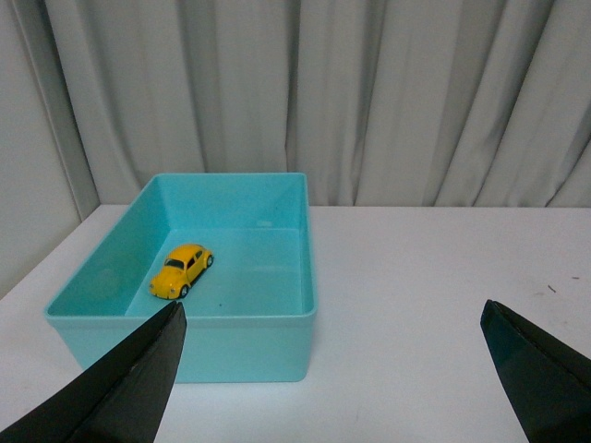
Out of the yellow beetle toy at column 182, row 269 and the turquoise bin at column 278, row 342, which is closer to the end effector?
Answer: Between the turquoise bin at column 278, row 342 and the yellow beetle toy at column 182, row 269, the end-of-arm tool is nearest to the turquoise bin.
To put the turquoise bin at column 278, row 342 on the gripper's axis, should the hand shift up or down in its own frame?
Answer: In the gripper frame, pointing straight at the turquoise bin at column 278, row 342 requires the gripper to move down.
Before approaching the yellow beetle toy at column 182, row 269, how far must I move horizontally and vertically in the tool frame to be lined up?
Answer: The alignment correction needed for the yellow beetle toy at column 182, row 269 in gripper coordinates is 14.8 cm left and 20.5 cm down.
